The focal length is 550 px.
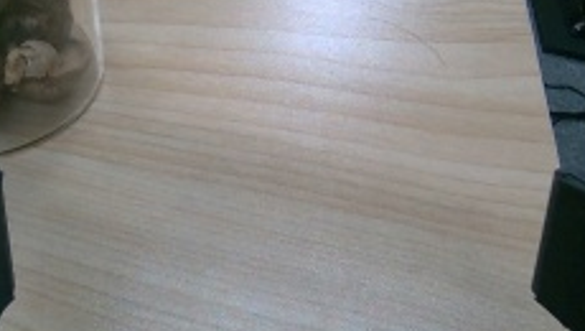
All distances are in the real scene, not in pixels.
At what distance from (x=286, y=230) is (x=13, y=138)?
0.07 metres

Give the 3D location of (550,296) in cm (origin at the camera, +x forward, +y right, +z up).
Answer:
(9.5, 4.1, -2.1)

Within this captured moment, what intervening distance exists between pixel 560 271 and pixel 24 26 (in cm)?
11.0

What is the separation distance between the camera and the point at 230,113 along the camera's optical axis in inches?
5.81

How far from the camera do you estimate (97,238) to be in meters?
0.12

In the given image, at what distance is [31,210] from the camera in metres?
0.12

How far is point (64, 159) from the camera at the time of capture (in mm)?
129

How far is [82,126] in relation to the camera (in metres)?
0.14

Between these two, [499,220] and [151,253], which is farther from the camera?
[499,220]

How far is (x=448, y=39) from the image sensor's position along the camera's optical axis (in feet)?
0.60

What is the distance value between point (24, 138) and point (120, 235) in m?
0.04

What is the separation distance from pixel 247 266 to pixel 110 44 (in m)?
0.08

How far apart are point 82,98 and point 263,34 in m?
0.06

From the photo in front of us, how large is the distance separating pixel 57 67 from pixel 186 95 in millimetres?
36

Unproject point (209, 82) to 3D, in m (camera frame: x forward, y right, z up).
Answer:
(0.153, -0.023, 0.023)

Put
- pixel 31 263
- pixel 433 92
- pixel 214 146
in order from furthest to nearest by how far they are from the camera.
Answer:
pixel 433 92 > pixel 214 146 > pixel 31 263

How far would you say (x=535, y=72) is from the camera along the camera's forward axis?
181mm

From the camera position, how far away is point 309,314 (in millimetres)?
118

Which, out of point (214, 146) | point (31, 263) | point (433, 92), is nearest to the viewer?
point (31, 263)

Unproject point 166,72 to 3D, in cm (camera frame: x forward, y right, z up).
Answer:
(15.2, -3.6, 2.6)

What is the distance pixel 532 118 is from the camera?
0.551 feet

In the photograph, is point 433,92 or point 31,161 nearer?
point 31,161

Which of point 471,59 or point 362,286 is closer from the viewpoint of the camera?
point 362,286
